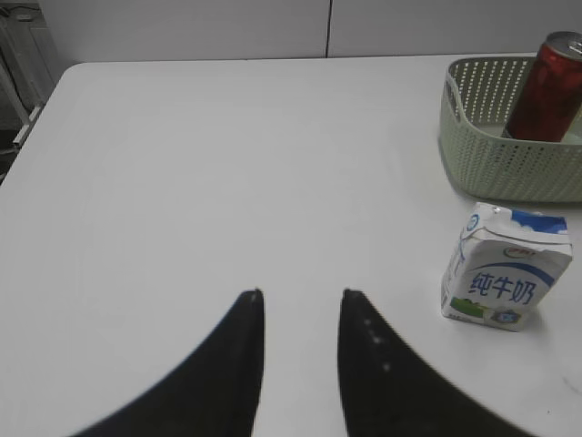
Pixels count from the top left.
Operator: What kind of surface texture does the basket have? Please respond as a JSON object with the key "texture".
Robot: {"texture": "woven-looking, with many small holes"}
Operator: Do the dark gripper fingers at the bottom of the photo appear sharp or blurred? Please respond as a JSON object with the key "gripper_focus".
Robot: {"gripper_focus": "blurred"}
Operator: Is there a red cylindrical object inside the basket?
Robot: Yes, a red cylindrical object is inside the basket.
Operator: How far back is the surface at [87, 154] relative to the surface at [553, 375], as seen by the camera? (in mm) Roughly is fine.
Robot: 158
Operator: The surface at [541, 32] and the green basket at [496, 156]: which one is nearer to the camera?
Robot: green basket at [496, 156]
